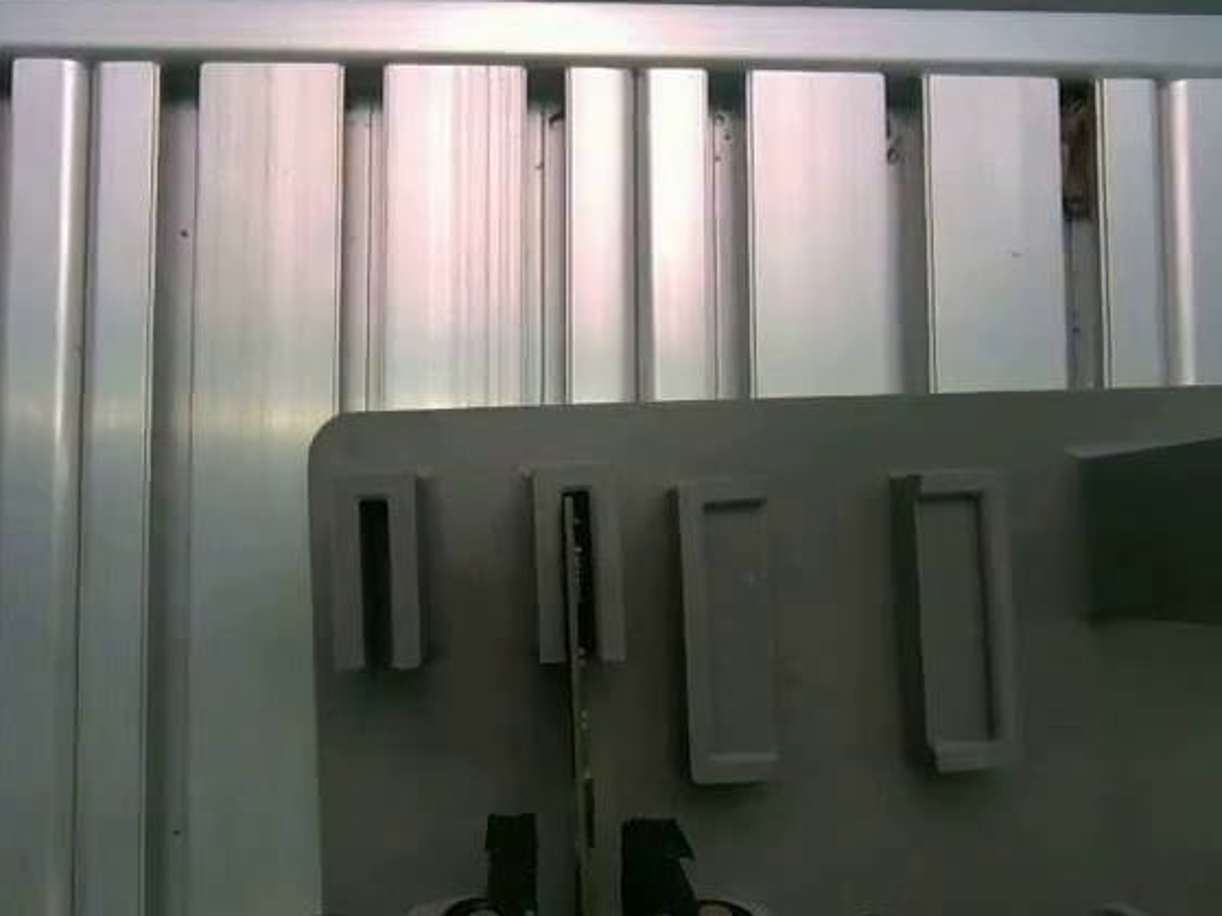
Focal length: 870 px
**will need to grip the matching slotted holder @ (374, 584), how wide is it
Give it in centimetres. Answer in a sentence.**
The matching slotted holder @ (374, 584) is approximately 1.6cm in width.

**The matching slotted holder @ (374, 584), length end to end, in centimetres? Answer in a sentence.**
At full length, the matching slotted holder @ (374, 584) measures close to 3.4cm.

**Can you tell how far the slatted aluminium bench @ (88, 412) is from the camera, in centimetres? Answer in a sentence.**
Along the camera's viewing axis, the slatted aluminium bench @ (88, 412) is 18.3cm out.

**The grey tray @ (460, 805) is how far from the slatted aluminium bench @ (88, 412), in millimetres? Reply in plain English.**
Straight-line distance, the slatted aluminium bench @ (88, 412) to the grey tray @ (460, 805): 114mm.

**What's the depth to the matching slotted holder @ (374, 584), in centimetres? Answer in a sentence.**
The matching slotted holder @ (374, 584) is at a depth of 15.9cm.

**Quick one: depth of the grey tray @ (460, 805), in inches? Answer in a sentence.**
The distance from the camera to the grey tray @ (460, 805) is 6.8in.

